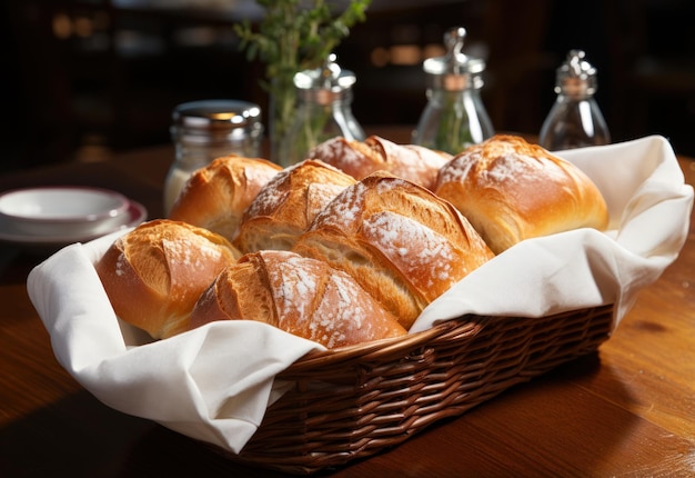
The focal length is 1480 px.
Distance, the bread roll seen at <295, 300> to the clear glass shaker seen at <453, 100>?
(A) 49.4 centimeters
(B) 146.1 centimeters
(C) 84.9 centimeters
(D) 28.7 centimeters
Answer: (A) 49.4 centimeters
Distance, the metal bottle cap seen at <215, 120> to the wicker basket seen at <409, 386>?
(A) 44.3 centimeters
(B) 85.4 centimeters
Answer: (A) 44.3 centimeters
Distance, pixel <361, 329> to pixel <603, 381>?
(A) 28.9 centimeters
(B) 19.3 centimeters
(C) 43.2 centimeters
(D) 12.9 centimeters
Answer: (B) 19.3 centimeters
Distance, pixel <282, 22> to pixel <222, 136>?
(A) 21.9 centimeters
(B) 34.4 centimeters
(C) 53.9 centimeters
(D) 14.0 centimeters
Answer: (D) 14.0 centimeters
